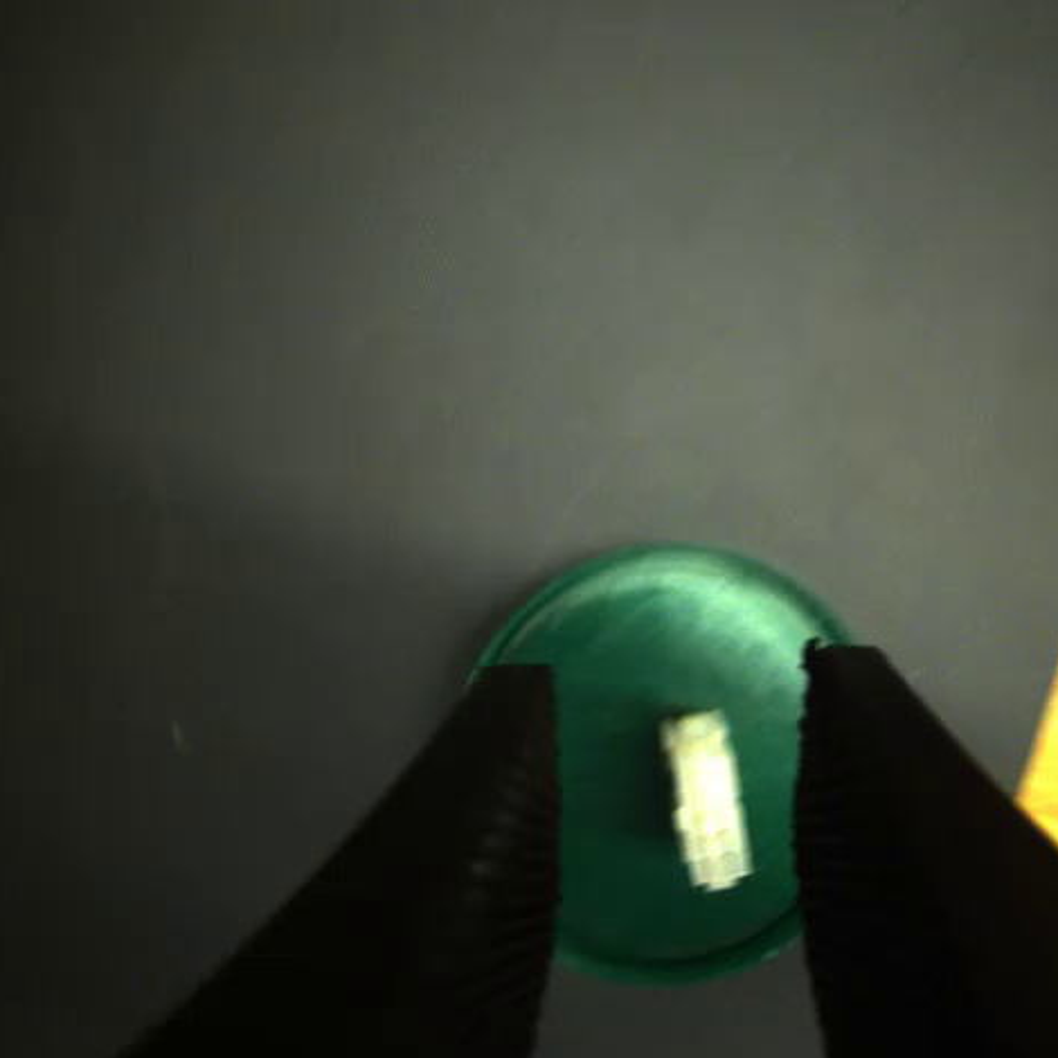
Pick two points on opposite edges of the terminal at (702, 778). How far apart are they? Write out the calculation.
True size ≈ 2.6 cm
Opposite edges: (692, 715), (720, 891)
Size in the image = √((720 − 692)² + (891 − 715)²) = 178 px
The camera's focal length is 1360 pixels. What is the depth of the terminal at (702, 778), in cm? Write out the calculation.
Depth = focal length × true size / size in the image = 1360 × 2.6 / 178 = 19.9 cm
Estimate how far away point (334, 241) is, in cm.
19.7
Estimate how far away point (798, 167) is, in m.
0.199
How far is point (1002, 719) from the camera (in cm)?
21.8
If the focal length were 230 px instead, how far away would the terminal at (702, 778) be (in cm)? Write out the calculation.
Depth = focal length × true size / size in the image = 230 × 2.6 / 178 = 3.4 cm
